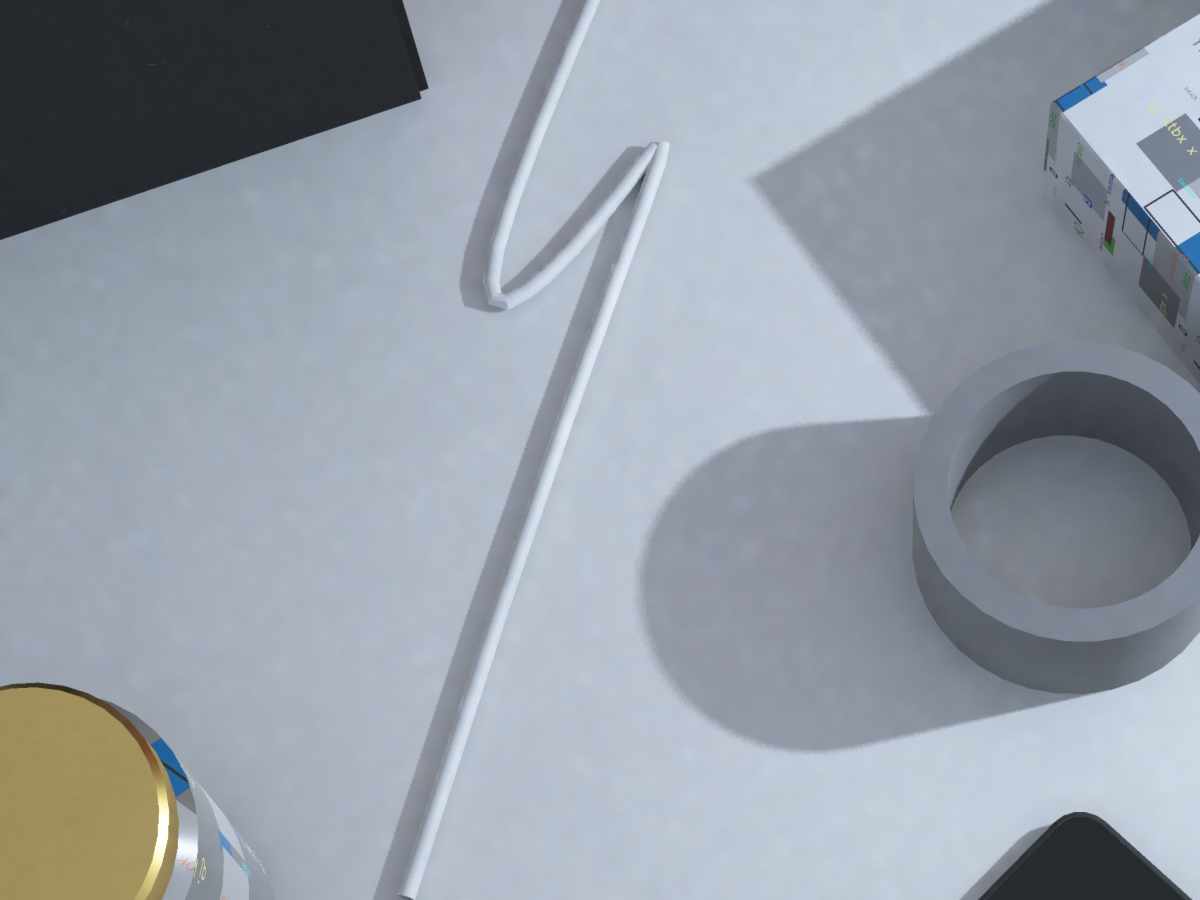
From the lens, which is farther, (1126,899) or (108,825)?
(1126,899)

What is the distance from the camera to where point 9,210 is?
916 mm

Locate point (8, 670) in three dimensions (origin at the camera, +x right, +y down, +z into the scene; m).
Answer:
(-0.188, 0.070, 0.867)

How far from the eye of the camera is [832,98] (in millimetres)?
921

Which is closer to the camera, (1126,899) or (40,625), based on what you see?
(1126,899)

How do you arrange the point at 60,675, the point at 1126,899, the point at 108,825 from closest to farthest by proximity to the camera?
the point at 108,825, the point at 1126,899, the point at 60,675

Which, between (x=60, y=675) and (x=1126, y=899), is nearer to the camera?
(x=1126, y=899)

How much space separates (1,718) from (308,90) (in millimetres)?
275

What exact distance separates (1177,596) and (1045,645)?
1.59 inches

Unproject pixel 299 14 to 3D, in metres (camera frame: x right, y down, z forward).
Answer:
(-0.096, -0.139, 0.871)

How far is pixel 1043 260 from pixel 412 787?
0.874ft

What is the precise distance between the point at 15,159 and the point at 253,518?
142mm

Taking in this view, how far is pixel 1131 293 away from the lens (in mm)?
876

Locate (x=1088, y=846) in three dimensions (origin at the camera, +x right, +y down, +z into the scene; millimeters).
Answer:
(144, 117, 802)

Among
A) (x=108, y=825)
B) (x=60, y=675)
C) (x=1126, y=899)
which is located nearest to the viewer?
(x=108, y=825)

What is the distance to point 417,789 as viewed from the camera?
2.749ft

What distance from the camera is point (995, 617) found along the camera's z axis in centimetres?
79.1

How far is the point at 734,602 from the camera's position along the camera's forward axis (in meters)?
0.852

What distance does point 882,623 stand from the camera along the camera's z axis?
0.845 m

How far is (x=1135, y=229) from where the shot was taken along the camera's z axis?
0.842 m

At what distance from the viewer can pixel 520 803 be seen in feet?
2.733

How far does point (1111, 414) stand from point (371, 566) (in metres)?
0.237

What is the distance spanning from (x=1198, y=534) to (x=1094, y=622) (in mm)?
57
